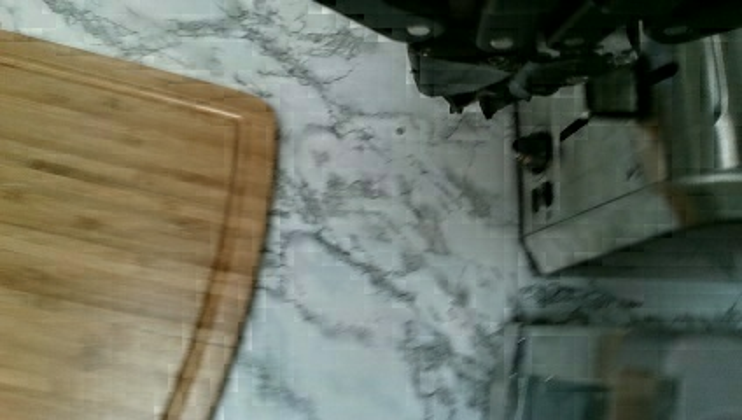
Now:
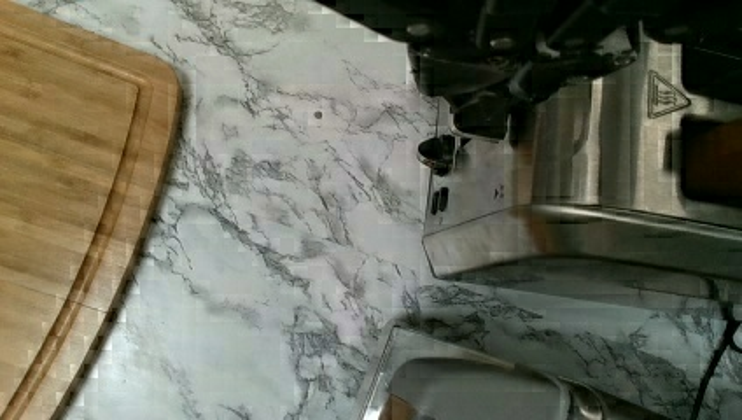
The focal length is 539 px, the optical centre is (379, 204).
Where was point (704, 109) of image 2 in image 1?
out of view
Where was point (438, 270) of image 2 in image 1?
[548, 266]
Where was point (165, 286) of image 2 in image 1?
[279, 315]
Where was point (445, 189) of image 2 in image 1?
[547, 184]
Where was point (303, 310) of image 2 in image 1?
[414, 324]
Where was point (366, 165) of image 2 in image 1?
[452, 174]
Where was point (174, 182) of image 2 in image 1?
[275, 213]
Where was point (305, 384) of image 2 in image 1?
[425, 399]
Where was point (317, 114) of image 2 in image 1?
[399, 131]
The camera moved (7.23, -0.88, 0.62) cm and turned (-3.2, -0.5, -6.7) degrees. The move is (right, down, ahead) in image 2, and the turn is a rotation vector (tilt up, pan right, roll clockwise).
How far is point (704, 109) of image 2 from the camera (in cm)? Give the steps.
Match in image 1: out of view, so can't triangulate
Depth by eye ≈ 24.2 cm
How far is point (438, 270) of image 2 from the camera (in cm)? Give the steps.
Match in image 1: (548, 266)
Lens distortion: small
Without the rotation = (548, 266) rotated by (3.2, 0.5, 6.7) degrees = (546, 255)
Disparity in x = 546 − 438 = 108 px
Pixels from centre = 546 − 379 = 167 px
Depth = (focal length × move right − pixels from centre × move ahead) / disparity = (539 × 7.23 − 167 × 0.62) / 108 = (3896.97 − 103.54) / 108 = 3793.43 / 108 = 35.1 cm
